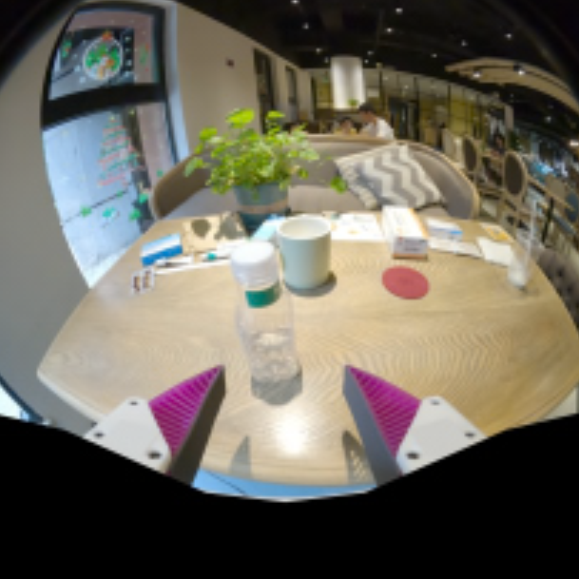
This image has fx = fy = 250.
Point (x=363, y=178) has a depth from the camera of 120.7 centimeters.
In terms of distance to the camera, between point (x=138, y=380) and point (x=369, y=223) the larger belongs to point (x=369, y=223).
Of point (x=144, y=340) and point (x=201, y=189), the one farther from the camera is point (x=201, y=189).
